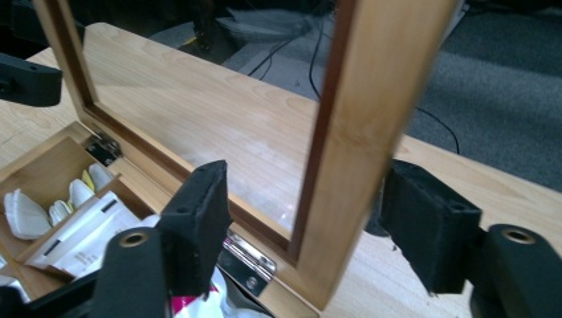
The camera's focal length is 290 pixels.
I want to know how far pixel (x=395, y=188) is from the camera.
I'd estimate 8.7 cm.
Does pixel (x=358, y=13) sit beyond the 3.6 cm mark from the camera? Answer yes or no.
yes
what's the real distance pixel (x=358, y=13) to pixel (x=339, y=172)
Straight line: 4.6 cm.
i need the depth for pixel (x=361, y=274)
Close to 20.6 cm.
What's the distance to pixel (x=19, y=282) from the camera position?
It's 16.0 cm away.
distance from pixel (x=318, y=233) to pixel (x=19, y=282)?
Just about 17.3 cm.
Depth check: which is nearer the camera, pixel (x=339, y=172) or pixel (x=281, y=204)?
Pixel (x=339, y=172), it seems.
